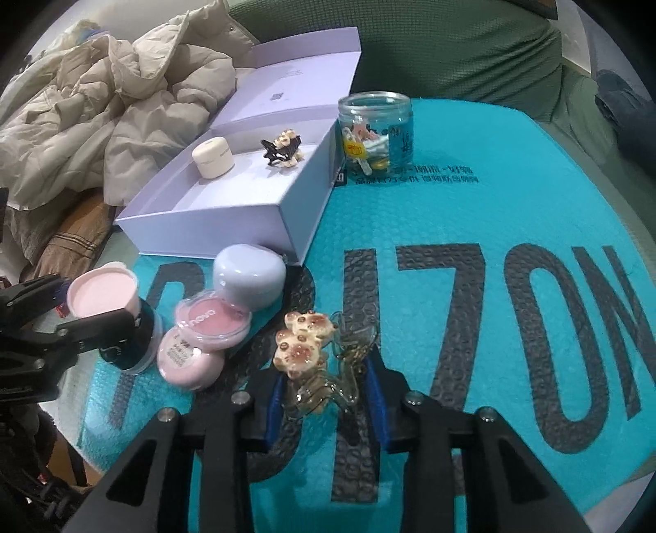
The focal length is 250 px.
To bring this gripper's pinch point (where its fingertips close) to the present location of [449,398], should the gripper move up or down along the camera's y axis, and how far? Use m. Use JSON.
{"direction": "down", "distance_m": 0.029}

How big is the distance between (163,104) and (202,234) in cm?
32.0

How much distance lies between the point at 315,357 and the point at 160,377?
0.487ft

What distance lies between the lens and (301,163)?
28.3cm

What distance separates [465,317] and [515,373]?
0.052 meters

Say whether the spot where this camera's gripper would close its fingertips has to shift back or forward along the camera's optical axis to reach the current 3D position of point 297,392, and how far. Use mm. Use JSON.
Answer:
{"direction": "back", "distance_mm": 33}

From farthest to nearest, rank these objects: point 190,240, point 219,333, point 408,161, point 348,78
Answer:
point 348,78, point 408,161, point 190,240, point 219,333

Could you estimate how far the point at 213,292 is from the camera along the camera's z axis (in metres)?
0.172

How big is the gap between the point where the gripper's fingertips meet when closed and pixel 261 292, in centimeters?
5.6

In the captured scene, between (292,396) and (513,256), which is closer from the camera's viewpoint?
(292,396)

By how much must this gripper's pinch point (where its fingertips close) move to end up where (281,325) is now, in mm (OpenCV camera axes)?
(-31, -8, 41)

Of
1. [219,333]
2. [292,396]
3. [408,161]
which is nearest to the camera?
[292,396]

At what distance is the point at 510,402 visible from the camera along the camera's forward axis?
0.354 ft

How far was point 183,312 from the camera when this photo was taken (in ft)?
0.496

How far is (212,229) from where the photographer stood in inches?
7.05

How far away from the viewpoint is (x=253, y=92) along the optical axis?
1.067ft

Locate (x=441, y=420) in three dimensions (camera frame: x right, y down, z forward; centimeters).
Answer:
(3.6, 4.2, 6.4)

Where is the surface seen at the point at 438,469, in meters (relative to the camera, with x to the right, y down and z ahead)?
(0.029, 0.046, 0.046)

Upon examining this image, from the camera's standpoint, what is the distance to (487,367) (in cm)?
12.4

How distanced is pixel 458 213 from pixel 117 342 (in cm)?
27.5

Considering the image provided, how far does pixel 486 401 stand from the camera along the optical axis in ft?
0.373

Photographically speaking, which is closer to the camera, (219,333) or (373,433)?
(373,433)

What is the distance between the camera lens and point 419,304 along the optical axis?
15.9 cm

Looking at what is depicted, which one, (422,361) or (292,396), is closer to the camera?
(292,396)

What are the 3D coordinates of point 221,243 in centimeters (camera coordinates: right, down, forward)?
(-8.3, -3.3, 19.1)

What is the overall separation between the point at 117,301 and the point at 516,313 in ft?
0.867

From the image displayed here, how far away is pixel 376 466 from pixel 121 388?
8.39 inches
